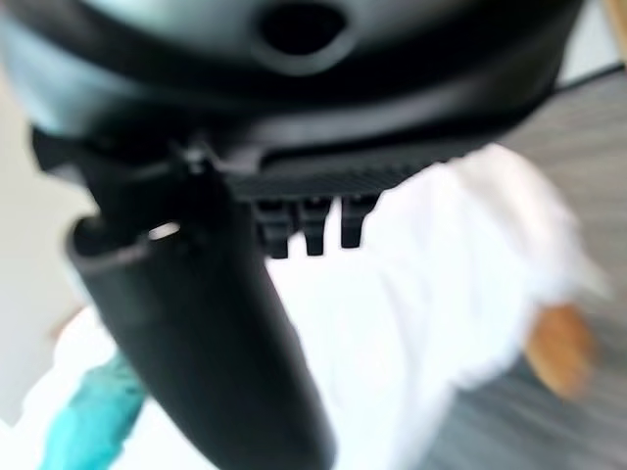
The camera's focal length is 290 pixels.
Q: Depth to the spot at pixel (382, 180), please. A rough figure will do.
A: about 66mm
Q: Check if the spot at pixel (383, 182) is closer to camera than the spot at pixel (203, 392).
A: yes
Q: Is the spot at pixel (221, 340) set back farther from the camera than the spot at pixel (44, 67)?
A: yes
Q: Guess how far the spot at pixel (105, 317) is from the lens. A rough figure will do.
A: about 74mm
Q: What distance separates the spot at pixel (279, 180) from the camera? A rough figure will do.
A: about 64mm
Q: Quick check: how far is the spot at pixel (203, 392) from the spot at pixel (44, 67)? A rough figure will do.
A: about 85mm
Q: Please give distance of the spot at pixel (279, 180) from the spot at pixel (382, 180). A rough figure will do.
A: about 23mm
